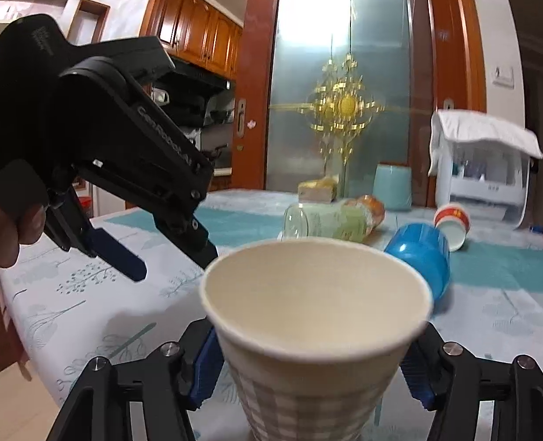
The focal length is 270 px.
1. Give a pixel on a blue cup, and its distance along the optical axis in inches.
(420, 254), 9.5 inches
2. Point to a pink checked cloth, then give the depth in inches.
No pink checked cloth in this image.
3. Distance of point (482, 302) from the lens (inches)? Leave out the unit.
9.3
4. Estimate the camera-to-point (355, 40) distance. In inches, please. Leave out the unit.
39.5
